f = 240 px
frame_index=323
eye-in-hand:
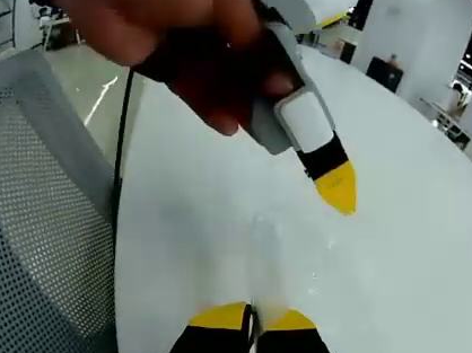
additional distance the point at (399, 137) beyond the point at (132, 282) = 0.35 meters
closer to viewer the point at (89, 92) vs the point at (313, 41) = the point at (89, 92)
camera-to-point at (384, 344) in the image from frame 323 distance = 0.14 meters
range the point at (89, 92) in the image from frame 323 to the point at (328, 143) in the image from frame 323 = 2.34 meters
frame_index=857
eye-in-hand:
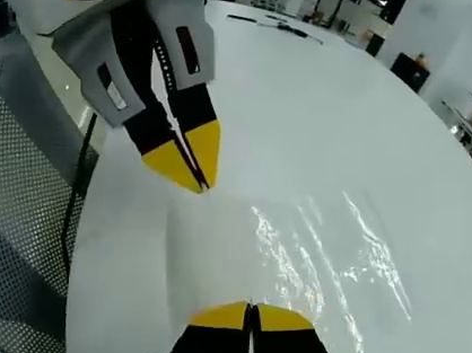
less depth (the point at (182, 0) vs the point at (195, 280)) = the point at (182, 0)
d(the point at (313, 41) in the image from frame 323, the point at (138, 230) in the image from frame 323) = 4.89 meters
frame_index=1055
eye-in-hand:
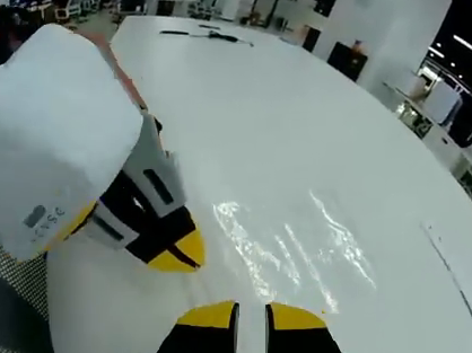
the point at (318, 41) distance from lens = 2.14 meters
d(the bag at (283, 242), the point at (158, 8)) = 4.50 meters
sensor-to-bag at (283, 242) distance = 0.25 meters
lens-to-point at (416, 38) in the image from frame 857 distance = 1.47 meters
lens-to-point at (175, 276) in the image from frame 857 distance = 0.16 meters
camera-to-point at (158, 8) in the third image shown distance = 3.26 meters
